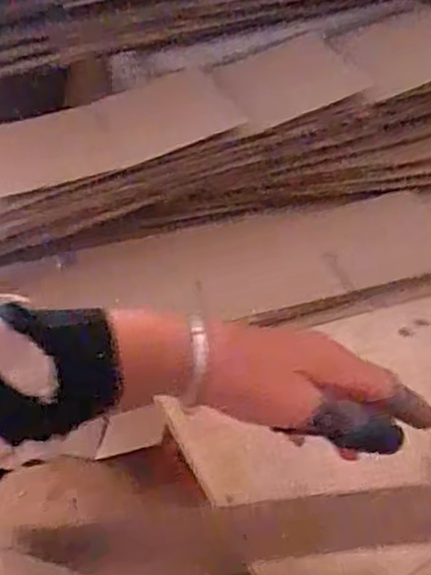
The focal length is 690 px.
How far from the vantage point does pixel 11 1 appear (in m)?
0.627

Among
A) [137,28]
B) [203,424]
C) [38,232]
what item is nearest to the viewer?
[203,424]

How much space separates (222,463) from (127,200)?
0.241 m

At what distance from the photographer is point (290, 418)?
35.9cm

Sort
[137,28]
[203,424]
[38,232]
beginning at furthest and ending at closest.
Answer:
[137,28] > [38,232] > [203,424]

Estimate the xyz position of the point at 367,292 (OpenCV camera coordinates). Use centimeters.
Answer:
(13.5, 0.5, 62.9)

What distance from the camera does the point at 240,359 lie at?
0.368 meters

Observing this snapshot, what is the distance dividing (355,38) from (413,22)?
6.4cm

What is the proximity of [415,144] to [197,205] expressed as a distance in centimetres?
24.1

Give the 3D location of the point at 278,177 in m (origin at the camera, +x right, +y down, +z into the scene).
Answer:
(0.059, -0.104, 0.666)

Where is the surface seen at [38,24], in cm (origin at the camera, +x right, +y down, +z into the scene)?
(-16.8, -24.8, 64.9)

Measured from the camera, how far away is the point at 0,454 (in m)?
0.334

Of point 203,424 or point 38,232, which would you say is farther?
point 38,232

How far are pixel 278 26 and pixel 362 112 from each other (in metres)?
0.133

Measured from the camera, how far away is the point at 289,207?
0.694 m

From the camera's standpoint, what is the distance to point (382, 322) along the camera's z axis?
61.9cm

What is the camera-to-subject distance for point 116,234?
0.634 metres

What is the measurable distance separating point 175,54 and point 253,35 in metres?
0.084

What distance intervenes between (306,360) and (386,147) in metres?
0.395

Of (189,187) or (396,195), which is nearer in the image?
(189,187)

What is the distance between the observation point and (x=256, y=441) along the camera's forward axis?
1.734ft

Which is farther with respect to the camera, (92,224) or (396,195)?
(396,195)

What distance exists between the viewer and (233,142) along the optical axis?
2.031ft
